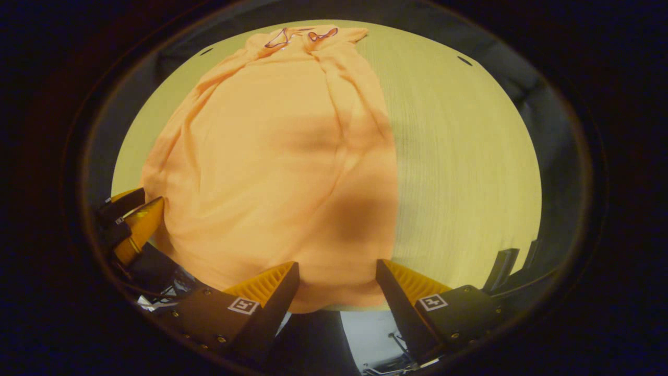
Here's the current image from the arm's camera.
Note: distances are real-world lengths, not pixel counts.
Q: Distance, point <435, 121> to point <302, 218>? Answer in a sentence.
A: Point <302, 218> lies at a distance from point <435, 121> of about 18.4 centimetres.
Q: Is point <308, 67> in excess of 38 centimetres from the lens?
A: no
Q: Can you tell if point <202, 225> is closer to the camera than point <435, 121>?
A: yes
Q: Distance, point <202, 225> to point <308, 67>? Answer in a sentence.
A: Taking depth into account, point <202, 225> and point <308, 67> are 24.1 centimetres apart.
